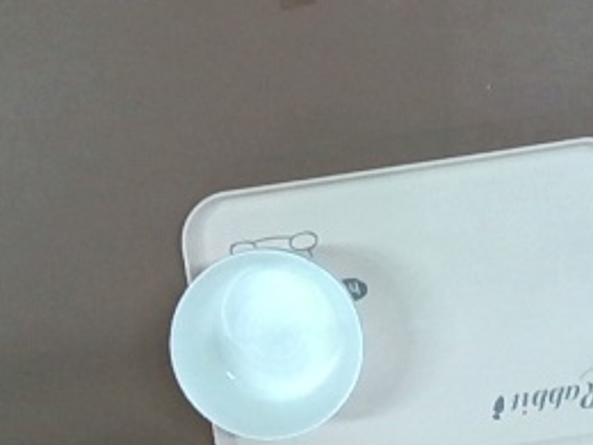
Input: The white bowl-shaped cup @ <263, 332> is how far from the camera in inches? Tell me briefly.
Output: Close to 23.0 in.
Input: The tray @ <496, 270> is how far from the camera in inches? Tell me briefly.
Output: Close to 23.5 in.
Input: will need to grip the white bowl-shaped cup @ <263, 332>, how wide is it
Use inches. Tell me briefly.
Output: About 4.7 in across.
